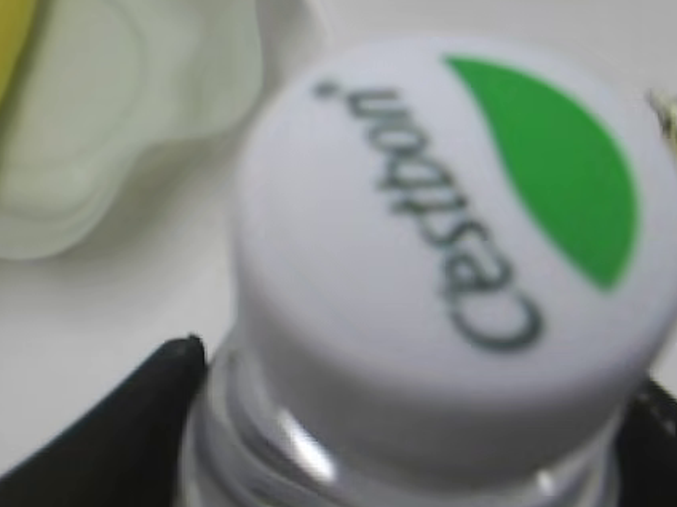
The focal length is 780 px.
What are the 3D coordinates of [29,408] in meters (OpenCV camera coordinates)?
(-0.104, 0.052, 0.277)

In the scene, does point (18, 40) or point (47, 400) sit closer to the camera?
point (47, 400)

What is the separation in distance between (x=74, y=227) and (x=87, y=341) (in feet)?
0.167

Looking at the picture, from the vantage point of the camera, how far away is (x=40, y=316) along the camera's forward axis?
28.8cm

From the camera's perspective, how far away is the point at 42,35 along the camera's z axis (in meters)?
0.327

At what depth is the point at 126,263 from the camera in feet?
0.962

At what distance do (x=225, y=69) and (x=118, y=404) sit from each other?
201 millimetres

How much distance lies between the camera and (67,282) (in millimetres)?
292

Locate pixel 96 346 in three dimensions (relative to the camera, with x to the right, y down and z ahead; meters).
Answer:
(-0.084, 0.032, 0.283)

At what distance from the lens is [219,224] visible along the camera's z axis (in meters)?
0.297

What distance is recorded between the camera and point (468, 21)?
324 millimetres

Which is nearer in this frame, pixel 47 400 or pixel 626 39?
pixel 47 400

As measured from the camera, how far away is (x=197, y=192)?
30.2 centimetres

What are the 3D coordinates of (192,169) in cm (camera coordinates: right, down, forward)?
(-5.7, -3.3, 30.6)

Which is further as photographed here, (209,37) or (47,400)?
(209,37)

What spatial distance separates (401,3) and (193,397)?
256 millimetres

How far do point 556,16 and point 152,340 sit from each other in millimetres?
209

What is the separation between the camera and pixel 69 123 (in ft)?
1.028

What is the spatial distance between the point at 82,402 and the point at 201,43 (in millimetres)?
143

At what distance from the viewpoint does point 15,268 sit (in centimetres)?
29.4

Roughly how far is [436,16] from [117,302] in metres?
0.173
